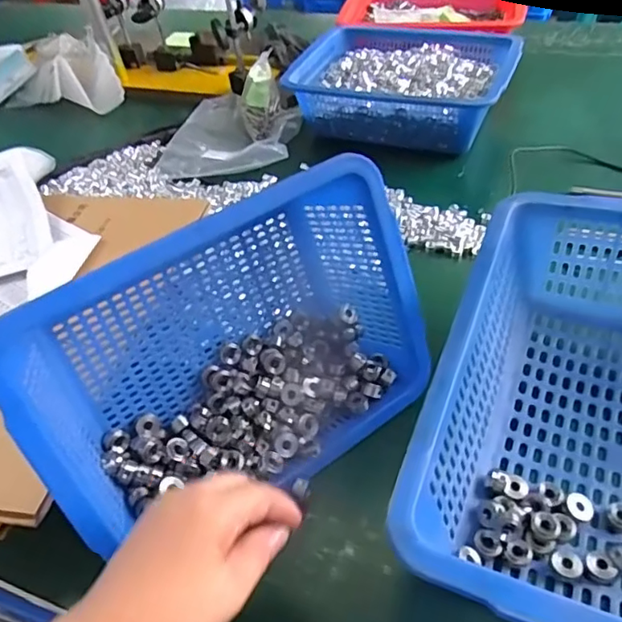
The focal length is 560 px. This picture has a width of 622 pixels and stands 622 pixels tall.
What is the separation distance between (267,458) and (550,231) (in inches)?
12.71

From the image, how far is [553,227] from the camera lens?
0.510m

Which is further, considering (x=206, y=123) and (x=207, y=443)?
(x=206, y=123)

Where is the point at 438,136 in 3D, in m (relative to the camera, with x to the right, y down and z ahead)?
(0.175, -0.240, 0.776)

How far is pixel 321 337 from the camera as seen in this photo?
0.542 m

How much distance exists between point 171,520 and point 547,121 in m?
0.827

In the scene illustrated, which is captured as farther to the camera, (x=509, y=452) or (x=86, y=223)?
(x=86, y=223)

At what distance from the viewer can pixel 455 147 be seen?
781 mm

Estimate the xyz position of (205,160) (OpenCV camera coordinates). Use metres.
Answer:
(-0.149, -0.212, 0.794)

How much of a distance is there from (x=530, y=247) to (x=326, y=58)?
1.766 ft

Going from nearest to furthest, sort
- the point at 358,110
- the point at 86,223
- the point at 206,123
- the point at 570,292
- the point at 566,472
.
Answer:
the point at 566,472
the point at 570,292
the point at 86,223
the point at 358,110
the point at 206,123

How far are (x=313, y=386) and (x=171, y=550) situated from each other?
0.237 m

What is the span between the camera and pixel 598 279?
0.519 metres

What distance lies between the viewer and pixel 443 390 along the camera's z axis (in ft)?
1.267

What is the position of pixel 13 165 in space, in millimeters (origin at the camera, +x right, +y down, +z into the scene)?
(-370, -180, 701)

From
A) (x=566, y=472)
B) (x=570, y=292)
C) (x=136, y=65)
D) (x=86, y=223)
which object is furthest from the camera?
(x=136, y=65)

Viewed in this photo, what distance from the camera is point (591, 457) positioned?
458mm

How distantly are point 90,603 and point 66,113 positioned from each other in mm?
976

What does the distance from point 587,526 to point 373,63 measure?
0.719 m

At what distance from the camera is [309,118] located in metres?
0.841

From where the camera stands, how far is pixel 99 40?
976mm

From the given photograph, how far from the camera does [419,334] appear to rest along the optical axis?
0.493 meters

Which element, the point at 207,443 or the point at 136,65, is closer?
the point at 207,443
